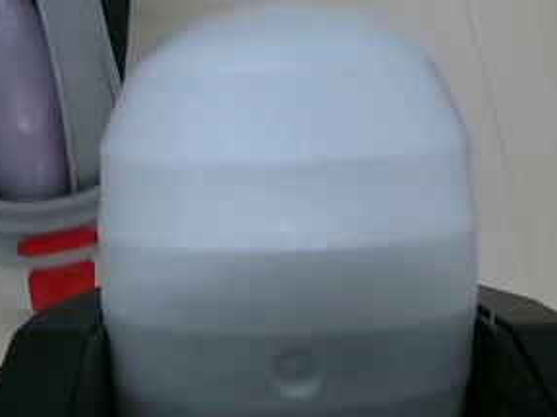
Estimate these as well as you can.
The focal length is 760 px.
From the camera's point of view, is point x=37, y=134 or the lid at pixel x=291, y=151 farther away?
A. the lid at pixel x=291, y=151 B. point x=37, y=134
B

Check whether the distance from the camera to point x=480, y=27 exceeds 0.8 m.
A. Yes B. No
B

